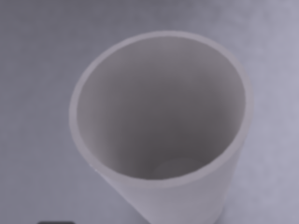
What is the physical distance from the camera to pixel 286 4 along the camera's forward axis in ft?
1.016

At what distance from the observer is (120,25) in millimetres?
324

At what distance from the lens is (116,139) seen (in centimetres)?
20.3

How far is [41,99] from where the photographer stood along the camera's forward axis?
298mm

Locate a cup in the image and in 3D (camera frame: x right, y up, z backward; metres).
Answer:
[165,125], at (0.009, -0.007, -0.226)

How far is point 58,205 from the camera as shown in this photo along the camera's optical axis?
25.3cm

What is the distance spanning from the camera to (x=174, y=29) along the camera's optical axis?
1.028ft

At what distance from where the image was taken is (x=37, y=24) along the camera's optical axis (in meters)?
0.338
